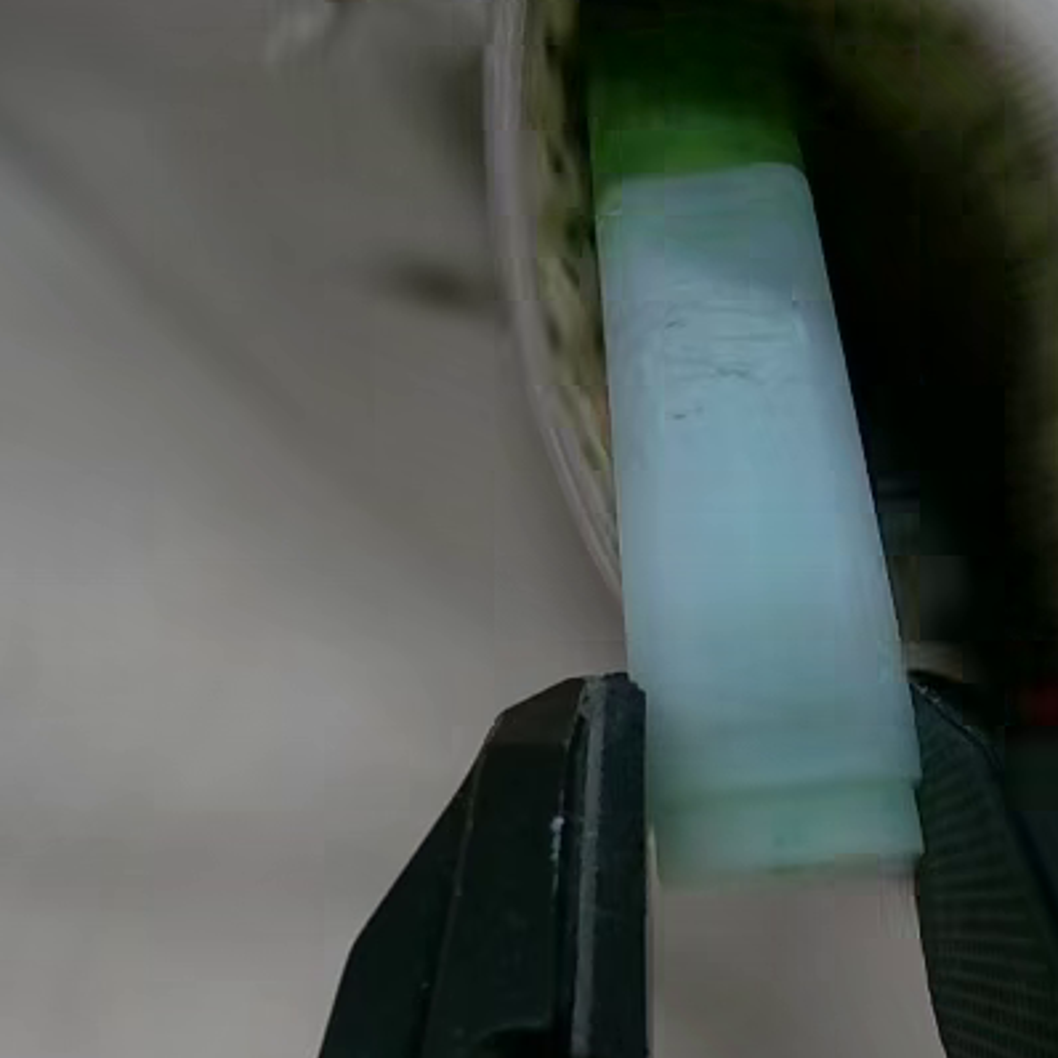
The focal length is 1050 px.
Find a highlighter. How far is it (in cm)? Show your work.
Location: (761, 490)
Edges: (612, 463), (856, 427)
Span in pixels = √((856 - 612)² + (463 - 427)²) = 247 px
True span ≈ 2.4 cm
Distance from the camera = focal length × true span / span in pixels = 1050 × 2.4 / 247 = 10.2 cm
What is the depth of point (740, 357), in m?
0.102
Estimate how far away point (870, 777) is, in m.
0.084
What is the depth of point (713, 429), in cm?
9.9
